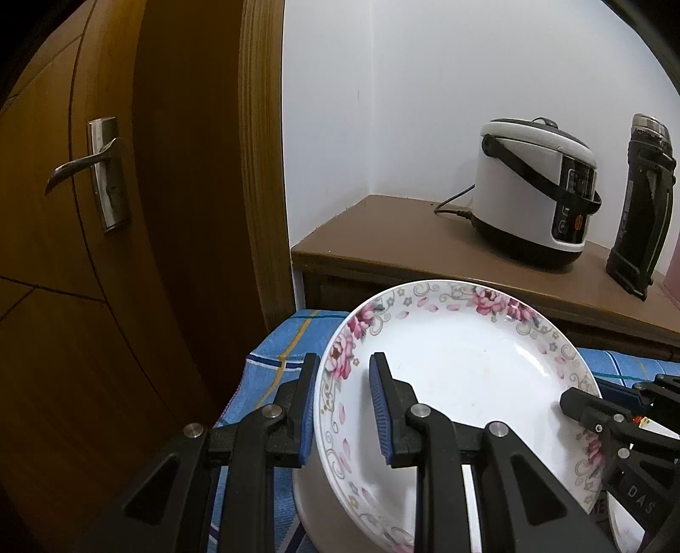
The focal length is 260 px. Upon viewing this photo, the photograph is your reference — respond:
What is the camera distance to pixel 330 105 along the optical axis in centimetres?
32.5

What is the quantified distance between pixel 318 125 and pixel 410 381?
0.340 meters

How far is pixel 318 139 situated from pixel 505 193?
0.267 m

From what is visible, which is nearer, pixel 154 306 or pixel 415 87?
pixel 154 306

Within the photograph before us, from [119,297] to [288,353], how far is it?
0.873ft

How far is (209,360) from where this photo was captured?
1.277 feet

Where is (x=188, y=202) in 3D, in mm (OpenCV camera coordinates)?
(-171, -100, 240)

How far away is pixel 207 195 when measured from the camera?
22.6 cm

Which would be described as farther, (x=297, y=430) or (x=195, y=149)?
(x=195, y=149)

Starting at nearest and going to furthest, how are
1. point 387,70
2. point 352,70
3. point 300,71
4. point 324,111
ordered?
point 300,71
point 324,111
point 352,70
point 387,70

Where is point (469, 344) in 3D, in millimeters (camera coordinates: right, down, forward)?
(83, 33, 155)

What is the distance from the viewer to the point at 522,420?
117 millimetres

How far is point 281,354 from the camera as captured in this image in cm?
24.0

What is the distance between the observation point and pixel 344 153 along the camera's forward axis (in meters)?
0.420

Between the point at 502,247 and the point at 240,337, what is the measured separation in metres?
0.389

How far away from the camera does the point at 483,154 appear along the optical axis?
0.296 m

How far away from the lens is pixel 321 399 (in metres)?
0.093
